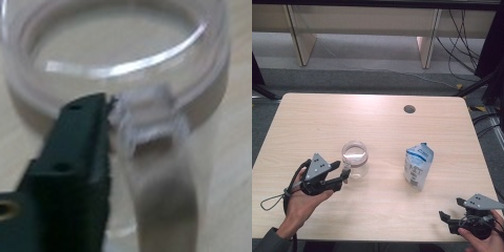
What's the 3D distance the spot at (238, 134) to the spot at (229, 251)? 0.067 meters
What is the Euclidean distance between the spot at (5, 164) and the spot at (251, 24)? 0.184 meters
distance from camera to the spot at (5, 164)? 0.243 meters
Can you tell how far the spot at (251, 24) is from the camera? 0.311 meters
